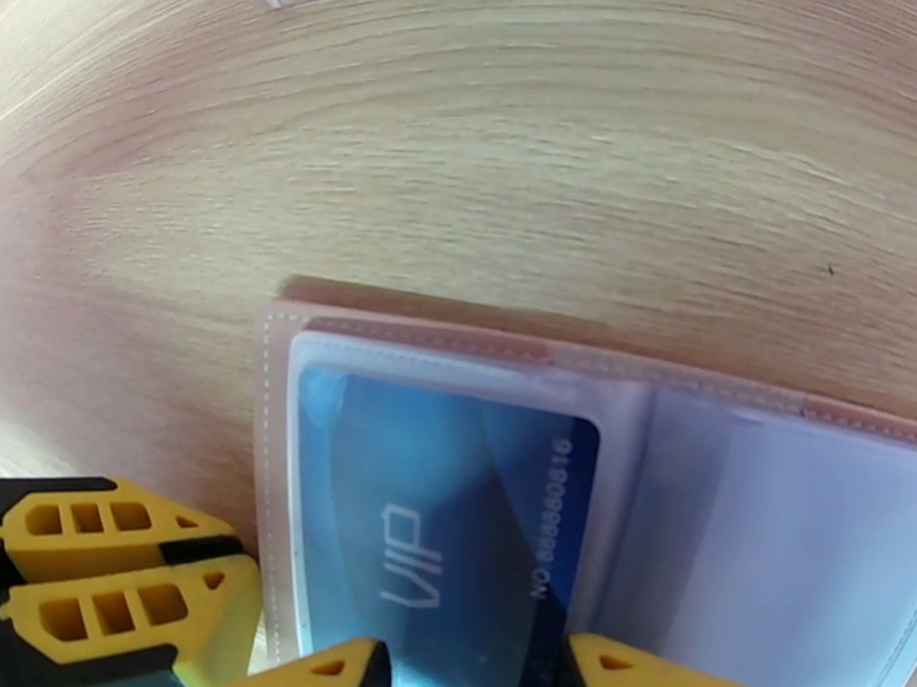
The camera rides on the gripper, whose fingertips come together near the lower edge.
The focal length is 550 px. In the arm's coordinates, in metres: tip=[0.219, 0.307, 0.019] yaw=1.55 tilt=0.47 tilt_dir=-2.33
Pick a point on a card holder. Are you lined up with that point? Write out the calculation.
Card holder: pixel (474, 372)
Going straight down, the gripper lands at: (484, 649)
Error right in the picture ≈ -0.002 m
Error up in the picture ≈ 0.052 m
Picture right, in the arm's axes = (cos(yaw), sin(yaw)) = (cos(1.55), sin(1.55)) = (0.021, 1.000)
Picture up, in the arm's axes = (-sin(yaw), cos(yaw)) = (-1.000, 0.021)
Move = error right × picture right + error up × picture up = -0.002 × (0.021, 1.000) + 0.052 × (-1.000, 0.021) = (-0.052, -0.001) m
New position = tip + move = (0.219, 0.307) + (-0.052, -0.001) = (0.167, 0.306) m
Length of the move = √((-0.052)² + (-0.001)²) = 0.052 m
Lined up (within 0.02 m)? 0.052 ≥ 0.02, so no
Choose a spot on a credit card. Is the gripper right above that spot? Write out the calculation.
Credit card: pixel (448, 552)
Going straight down, the gripper lands at: (484, 649)
Error right in the picture ≈ -0.006 m
Error up in the picture ≈ 0.021 m
Picture right, in the arm's axes = (cos(yaw), sin(yaw)) = (cos(1.55), sin(1.55)) = (0.021, 1.000)
Picture up, in the arm's axes = (-sin(yaw), cos(yaw)) = (-1.000, 0.021)
Move = error right × picture right + error up × picture up = -0.006 × (0.021, 1.000) + 0.021 × (-1.000, 0.021) = (-0.021, -0.006) m
New position = tip + move = (0.219, 0.307) + (-0.021, -0.006) = (0.198, 0.301) m
Length of the move = √((-0.021)² + (-0.006)²) = 0.022 m
Lined up (within 0.02 m)? 0.022 ≥ 0.02, so no
